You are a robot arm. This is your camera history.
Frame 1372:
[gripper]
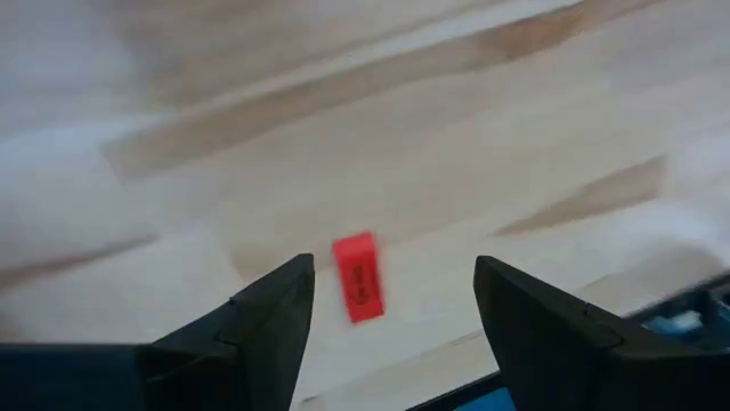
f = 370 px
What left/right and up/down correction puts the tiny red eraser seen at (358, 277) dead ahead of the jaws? left: 15 millimetres, down: 44 millimetres
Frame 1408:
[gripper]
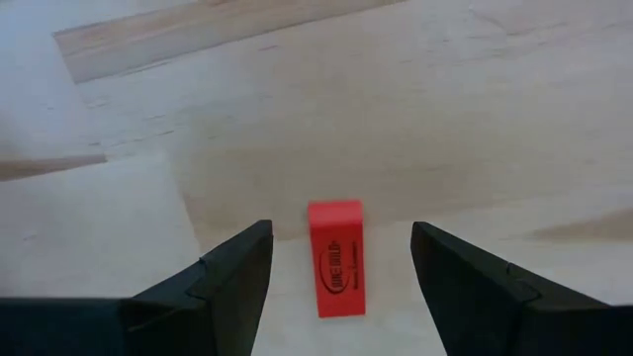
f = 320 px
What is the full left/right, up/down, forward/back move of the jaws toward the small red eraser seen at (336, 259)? left: 3 millimetres, down: 20 millimetres, forward: 16 millimetres
